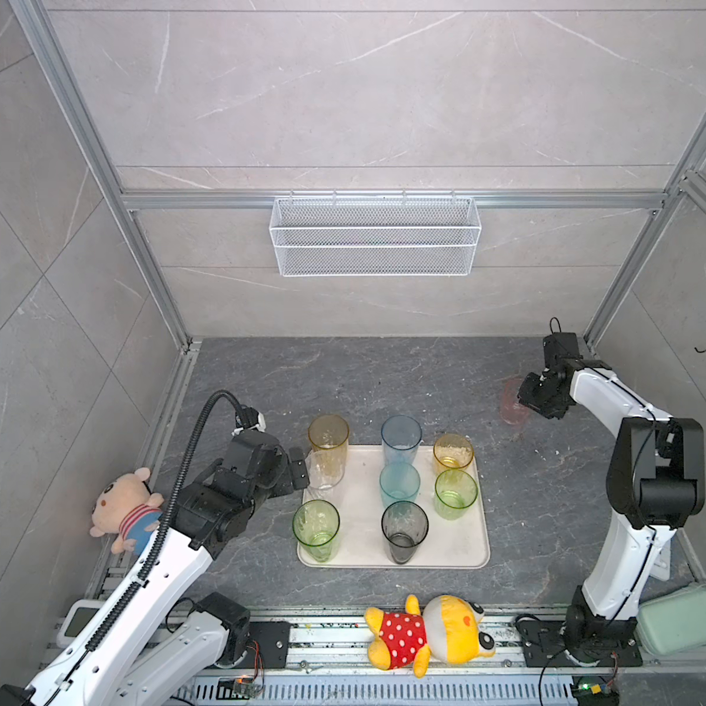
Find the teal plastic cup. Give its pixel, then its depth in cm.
(398, 480), 91.7 cm
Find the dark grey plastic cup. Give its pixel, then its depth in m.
(405, 525), 0.719 m
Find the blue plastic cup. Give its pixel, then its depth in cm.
(402, 433), 90.5 cm
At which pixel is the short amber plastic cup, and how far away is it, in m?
(452, 452), 0.971 m
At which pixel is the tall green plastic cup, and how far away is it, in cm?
(316, 530), 85.1 cm
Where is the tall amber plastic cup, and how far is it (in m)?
(328, 448), 0.852 m
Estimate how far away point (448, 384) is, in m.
1.131
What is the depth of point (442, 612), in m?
0.719
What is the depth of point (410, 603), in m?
0.774
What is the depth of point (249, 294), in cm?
116.3
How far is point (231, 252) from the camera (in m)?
1.055
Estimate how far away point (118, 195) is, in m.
0.914
